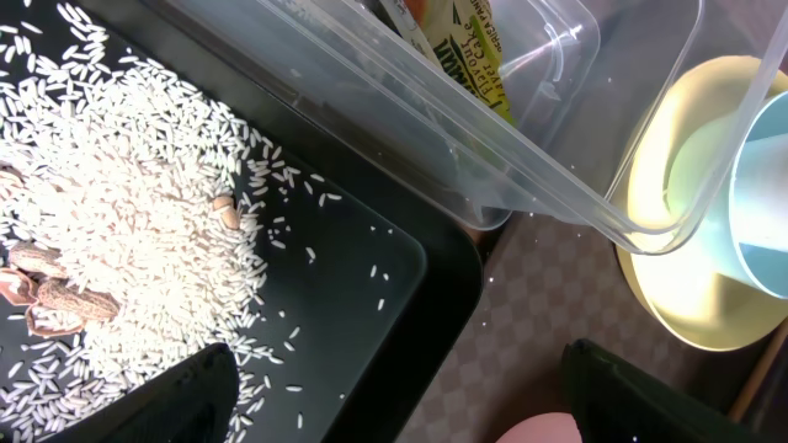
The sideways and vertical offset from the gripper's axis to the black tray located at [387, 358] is 4 mm to the left and 79 mm down.
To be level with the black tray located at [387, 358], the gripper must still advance 80 mm.
